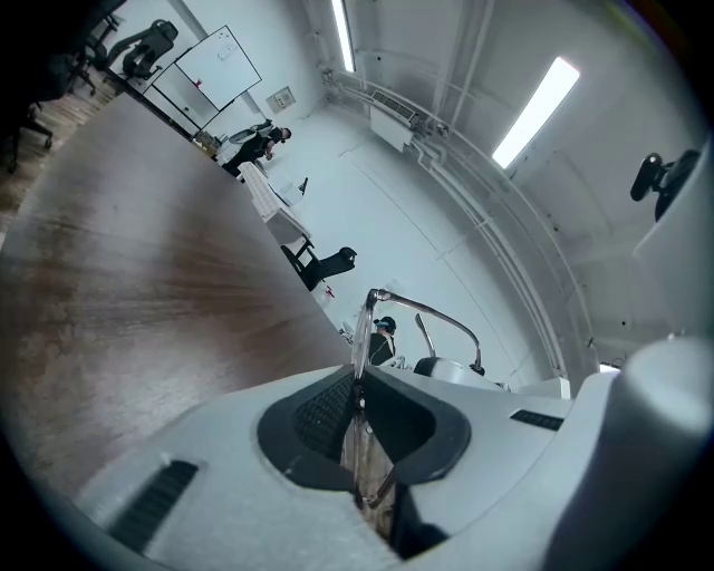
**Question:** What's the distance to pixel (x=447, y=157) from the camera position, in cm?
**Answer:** Close to 215.7 cm.

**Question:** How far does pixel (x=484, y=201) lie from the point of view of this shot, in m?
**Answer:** Around 2.161 m.

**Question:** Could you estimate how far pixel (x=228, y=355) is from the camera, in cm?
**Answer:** It's about 21.2 cm away.

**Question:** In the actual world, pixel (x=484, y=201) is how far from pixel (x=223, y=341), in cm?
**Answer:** Best guess: 328.9 cm.

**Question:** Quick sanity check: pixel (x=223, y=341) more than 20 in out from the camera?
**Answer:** nope

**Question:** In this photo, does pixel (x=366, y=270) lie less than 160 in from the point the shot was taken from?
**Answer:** yep

